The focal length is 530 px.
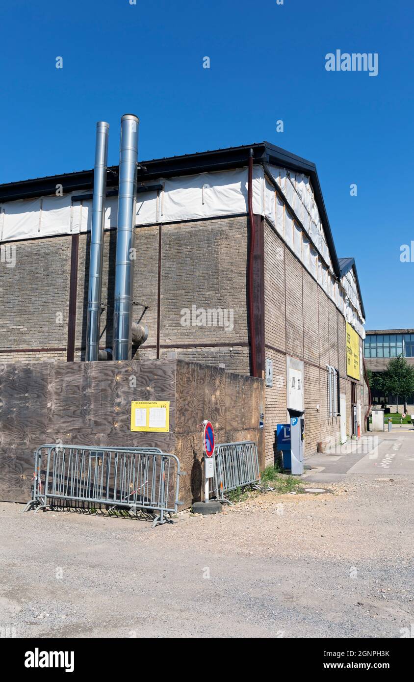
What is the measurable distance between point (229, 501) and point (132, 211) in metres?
8.59

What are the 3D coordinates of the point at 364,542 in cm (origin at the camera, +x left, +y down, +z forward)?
(-214, 275, 729)

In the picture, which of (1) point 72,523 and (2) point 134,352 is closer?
(1) point 72,523

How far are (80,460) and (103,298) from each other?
7063mm

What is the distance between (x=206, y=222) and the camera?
15102mm

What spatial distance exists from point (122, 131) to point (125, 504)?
1054 cm

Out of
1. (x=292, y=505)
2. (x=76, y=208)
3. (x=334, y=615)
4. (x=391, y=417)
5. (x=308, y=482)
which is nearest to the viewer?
(x=334, y=615)

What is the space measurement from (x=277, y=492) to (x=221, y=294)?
5.58m

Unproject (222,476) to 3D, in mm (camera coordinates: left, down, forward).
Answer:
(-298, 2539, 10008)

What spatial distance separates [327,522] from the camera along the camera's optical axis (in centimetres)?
857

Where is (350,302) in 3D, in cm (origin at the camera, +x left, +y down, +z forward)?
(-943, -249, 3503)

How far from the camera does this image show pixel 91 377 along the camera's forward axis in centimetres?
995

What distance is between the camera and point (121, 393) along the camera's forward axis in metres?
9.62

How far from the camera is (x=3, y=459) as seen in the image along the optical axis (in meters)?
10.2

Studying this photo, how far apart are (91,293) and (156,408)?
6.71 m

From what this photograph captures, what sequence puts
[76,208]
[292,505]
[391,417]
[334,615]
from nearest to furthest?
[334,615]
[292,505]
[76,208]
[391,417]

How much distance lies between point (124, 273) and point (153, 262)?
1.37 meters

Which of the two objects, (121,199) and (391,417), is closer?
(121,199)

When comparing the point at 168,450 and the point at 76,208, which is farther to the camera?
the point at 76,208

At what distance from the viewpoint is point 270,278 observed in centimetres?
1502

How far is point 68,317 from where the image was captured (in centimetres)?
1608

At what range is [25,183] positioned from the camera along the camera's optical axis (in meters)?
16.9

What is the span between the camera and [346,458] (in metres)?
19.8
